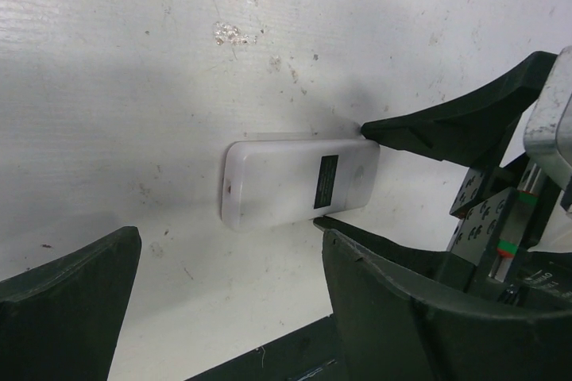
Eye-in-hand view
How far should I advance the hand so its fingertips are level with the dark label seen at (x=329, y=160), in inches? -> 3.2 inches.
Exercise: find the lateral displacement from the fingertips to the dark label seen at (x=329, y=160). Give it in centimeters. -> Right: 6.2 centimeters.
